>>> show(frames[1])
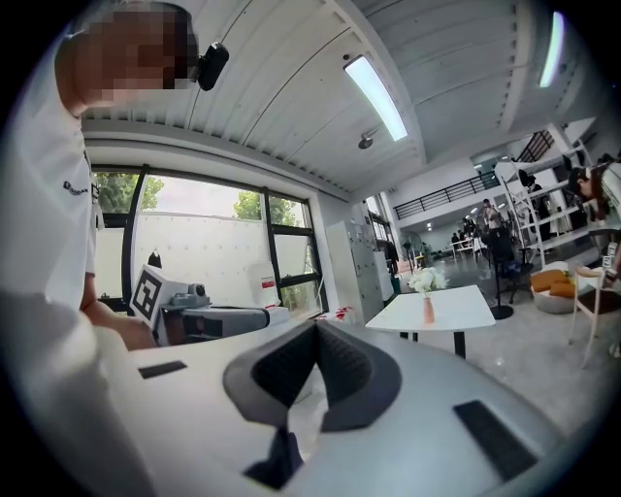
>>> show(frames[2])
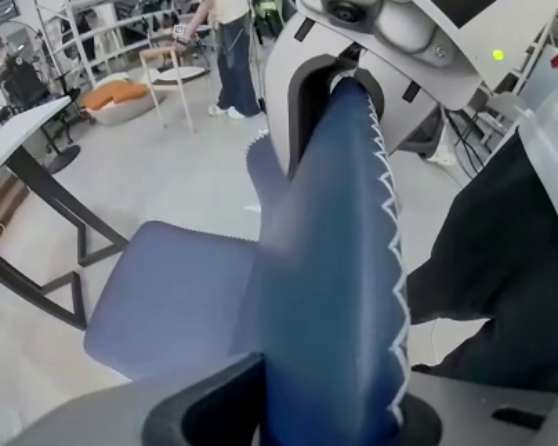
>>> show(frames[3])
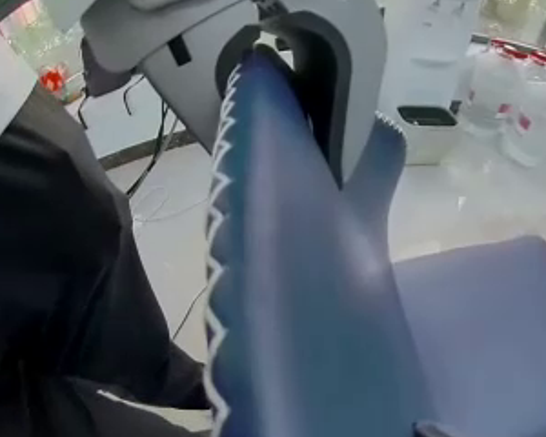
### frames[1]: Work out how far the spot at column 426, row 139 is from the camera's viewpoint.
around 1.82 meters

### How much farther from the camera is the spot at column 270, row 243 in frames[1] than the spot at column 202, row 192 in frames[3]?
0.66 meters

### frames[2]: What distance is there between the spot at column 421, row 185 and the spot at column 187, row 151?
around 1.74 meters

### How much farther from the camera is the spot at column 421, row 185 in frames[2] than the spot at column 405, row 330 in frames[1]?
0.69 meters

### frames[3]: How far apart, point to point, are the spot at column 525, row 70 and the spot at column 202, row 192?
around 1.68 meters

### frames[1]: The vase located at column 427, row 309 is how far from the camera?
around 0.62 meters

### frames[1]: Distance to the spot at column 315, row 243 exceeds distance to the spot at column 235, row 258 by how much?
around 1.01 meters

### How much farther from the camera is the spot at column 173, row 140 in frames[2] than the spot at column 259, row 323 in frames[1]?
1.45 meters

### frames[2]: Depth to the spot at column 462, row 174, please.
around 1.47 meters

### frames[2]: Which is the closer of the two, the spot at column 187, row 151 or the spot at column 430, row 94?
the spot at column 430, row 94

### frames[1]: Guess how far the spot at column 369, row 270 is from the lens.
around 2.44 meters

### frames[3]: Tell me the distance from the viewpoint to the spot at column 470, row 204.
around 1.01 meters

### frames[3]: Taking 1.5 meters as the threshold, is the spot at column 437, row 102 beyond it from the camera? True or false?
false

